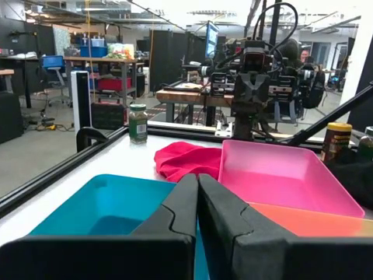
Tell me the distance from the camera to the surface at [139, 206].
a: 15.6 in b: 10.3 in
a
From this vantage point, how far off is the surface at [7, 90]?
a: 35.3 in b: 257.6 in c: 132.9 in d: 68.5 in
c
What's the camera depth reading for the surface at [156, 173]?
a: 21.4 in b: 6.0 in c: 11.4 in
a
